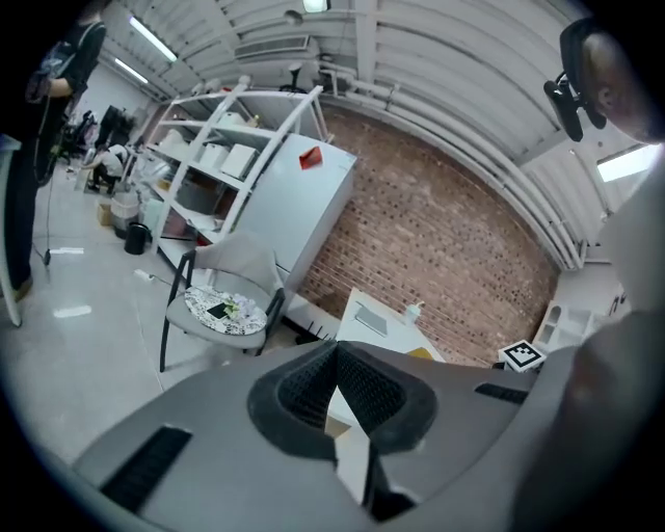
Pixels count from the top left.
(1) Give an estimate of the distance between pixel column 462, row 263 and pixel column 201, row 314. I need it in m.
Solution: The distance is about 2.123 m.
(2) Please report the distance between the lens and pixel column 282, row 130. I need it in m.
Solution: Pixel column 282, row 130 sits about 0.886 m away.
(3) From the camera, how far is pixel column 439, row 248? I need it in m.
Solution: Roughly 1.438 m.
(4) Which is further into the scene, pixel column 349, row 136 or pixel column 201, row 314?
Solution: Pixel column 349, row 136 is farther.
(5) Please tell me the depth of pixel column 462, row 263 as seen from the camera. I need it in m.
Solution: It's 1.408 m away.
